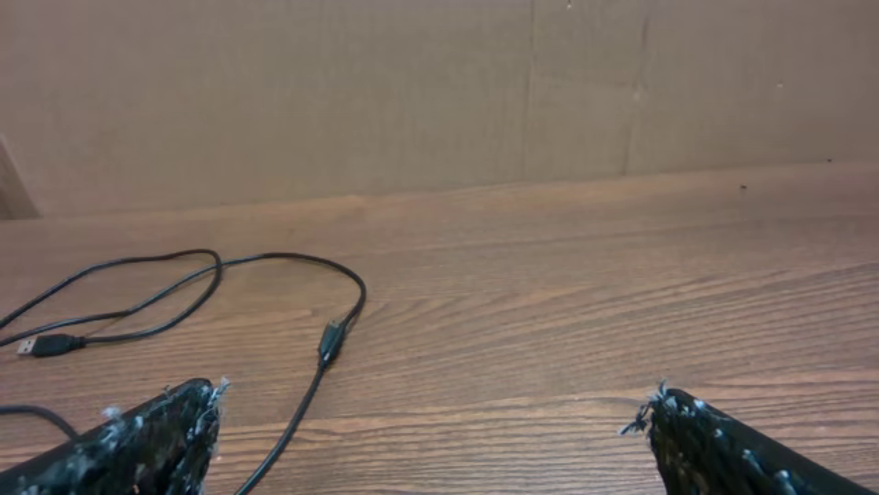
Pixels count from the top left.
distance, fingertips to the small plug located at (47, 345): 42.1 centimetres.
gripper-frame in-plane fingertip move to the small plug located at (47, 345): Left 32.3 centimetres and down 15.9 centimetres.
